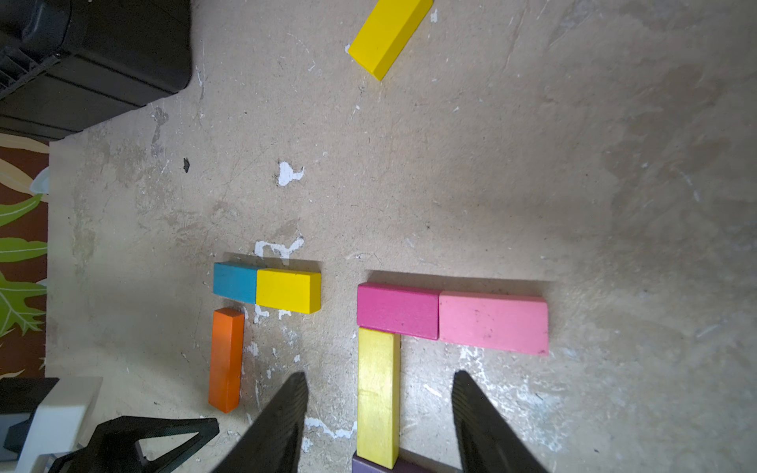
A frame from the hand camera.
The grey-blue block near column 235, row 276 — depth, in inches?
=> Approx. 9.9 in.
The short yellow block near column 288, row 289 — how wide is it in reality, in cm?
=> Approx. 3.1 cm.
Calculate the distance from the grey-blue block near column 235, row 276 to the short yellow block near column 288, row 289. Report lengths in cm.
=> Approx. 6.6 cm.
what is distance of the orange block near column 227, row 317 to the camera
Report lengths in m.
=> Approx. 0.258 m.
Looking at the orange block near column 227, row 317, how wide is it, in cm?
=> Approx. 3.1 cm.
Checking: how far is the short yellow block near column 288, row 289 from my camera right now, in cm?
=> Approx. 22.5 cm.
